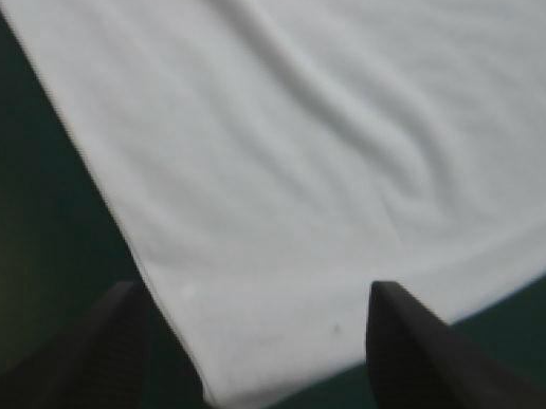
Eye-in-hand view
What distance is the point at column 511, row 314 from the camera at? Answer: Looks like 11.7 in.
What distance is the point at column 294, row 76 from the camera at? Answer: Looks like 10.3 in.
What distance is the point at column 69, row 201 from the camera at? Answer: Looks like 9.8 in.
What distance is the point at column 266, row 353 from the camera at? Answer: Looks like 10.6 in.
